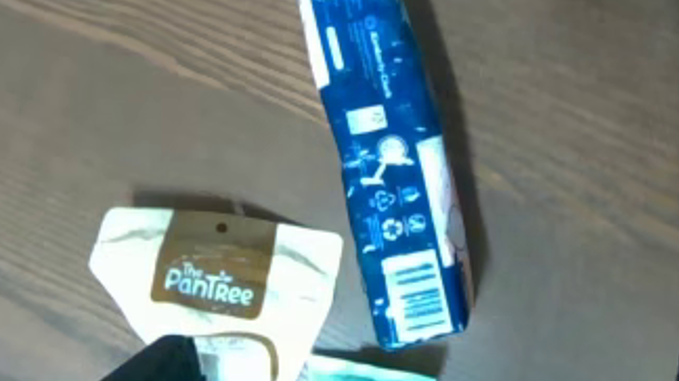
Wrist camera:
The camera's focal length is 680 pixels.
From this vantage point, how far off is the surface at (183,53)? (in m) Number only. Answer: 0.494
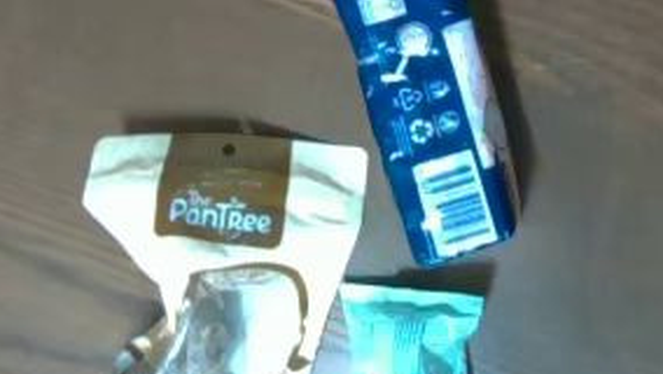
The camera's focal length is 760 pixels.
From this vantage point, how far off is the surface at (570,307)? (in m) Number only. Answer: 0.423
